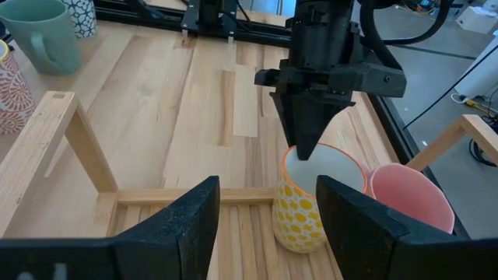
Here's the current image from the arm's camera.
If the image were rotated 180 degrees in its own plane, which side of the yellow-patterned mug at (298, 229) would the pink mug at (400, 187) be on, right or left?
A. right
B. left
B
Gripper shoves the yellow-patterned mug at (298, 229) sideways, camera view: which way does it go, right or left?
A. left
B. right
B
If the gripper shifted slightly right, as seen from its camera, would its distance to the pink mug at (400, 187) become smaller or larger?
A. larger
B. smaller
B
